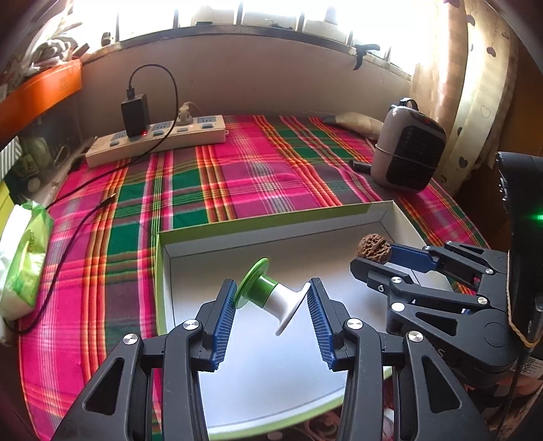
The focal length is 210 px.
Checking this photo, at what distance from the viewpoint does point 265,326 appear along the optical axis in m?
0.140

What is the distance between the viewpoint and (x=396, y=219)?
0.207 metres

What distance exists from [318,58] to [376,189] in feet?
1.171

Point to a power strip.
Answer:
(156,139)

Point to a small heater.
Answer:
[408, 156]

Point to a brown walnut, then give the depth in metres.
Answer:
[374, 248], 0.151 metres

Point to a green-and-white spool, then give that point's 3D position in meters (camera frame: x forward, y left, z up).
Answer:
(268, 295), at (0.101, 0.002, -0.038)

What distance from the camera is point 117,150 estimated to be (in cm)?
25.8

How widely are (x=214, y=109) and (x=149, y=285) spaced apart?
1.350 feet

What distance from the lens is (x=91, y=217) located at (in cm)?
18.3

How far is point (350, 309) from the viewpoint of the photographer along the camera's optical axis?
0.512 ft

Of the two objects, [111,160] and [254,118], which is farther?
[254,118]

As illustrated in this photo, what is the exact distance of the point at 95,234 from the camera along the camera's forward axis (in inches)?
6.67

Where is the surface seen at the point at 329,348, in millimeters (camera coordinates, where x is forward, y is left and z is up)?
(66, -22, -47)

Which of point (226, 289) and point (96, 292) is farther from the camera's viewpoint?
point (96, 292)

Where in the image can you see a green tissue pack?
[25,258]

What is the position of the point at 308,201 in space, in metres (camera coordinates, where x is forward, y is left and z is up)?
(0.244, -0.044, 0.023)

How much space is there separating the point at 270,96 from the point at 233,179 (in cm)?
30.3

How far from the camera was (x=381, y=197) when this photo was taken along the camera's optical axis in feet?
0.907

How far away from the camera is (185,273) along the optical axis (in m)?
0.160

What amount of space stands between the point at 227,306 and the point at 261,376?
72 mm
